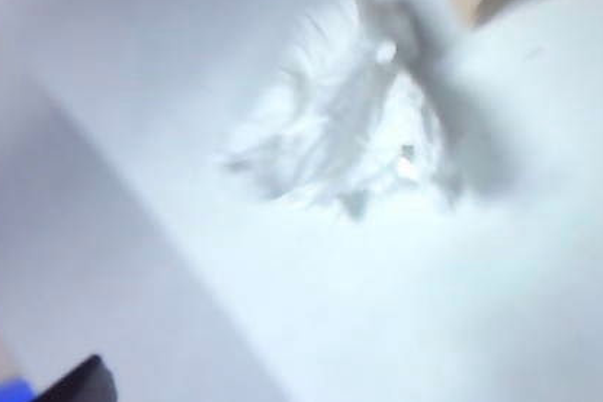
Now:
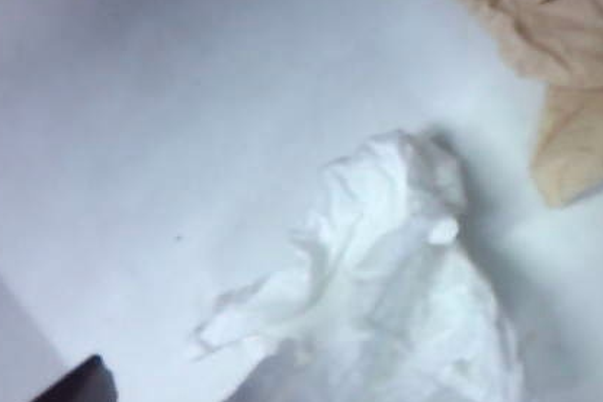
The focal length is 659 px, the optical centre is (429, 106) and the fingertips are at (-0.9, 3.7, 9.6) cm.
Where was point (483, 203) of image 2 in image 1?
[433, 49]
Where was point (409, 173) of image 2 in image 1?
[361, 9]
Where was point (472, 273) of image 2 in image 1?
[410, 83]
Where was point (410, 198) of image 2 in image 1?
[360, 27]
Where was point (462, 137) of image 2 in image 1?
[415, 1]
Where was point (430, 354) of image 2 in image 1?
[382, 144]
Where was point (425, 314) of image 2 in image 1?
[379, 118]
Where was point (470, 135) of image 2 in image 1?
out of view
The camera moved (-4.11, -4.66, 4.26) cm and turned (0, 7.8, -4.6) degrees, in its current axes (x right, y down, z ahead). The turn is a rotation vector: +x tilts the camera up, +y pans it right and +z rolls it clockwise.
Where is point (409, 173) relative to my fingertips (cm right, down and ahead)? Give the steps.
In image 1: (361, 9)
Lens distortion: small
Without the rotation = (361, 9) rotated by (0, -7.8, 4.6) degrees = (277, -2)
Shift in y = -2 − 173 = -175 px
Pixels from centre = -2 − 106 = -108 px
Depth = (focal length × move down − pixels from centre × move ahead) ÷ shift = (659 × (-4.66) − (-108) × 4.26) ÷ (-175) = (-3070.94 − (-460.08)) ÷ (-175) = -2610.86 ÷ (-175) = 14.9 cm
Right of the camera = (x − centre x) × depth ÷ focal length = (409 − 429) × 14.9 ÷ 659 = -0.5 cm
Down from the camera = (y − centre y) × depth ÷ focal length = (173 − 106) × 14.9 ÷ 659 = 1.5 cm
From the fingertips = (right, down, depth) − fingertips = (-0.5, 1.5, 14.9) − (-0.9, 3.7, 9.6) = (0.4, -2.2, 5.3) cm
Would the fingertips close on that exact spot? no
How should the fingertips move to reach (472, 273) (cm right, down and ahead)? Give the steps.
In image 1: (410, 83)
Lens distortion: small
Without the rotation = (410, 83) rotated by (0, -7.8, 4.6) degrees = (321, 78)
Shift in y = 78 − 273 = -195 px
Pixels from centre = 78 − 106 = -28 px
Depth = (focal length × move down − pixels from centre × move ahead) ÷ shift = (659 × (-4.66) − (-28) × 4.26) ÷ (-195) = (-3070.94 − (-119.28)) ÷ (-195) = -2951.66 ÷ (-195) = 15.1 cm
Right of the camera = (x − centre x) × depth ÷ focal length = (472 − 429) × 15.1 ÷ 659 = 1.0 cm
Down from the camera = (y − centre y) × depth ÷ focal length = (273 − 106) × 15.1 ÷ 659 = 3.8 cm
From the fingertips = (right, down, depth) − fingertips = (1.0, 3.8, 15.1) − (-0.9, 3.7, 9.6) = (1.9, 0.1, 5.5) cm
Would the fingertips close on that exact spot? no
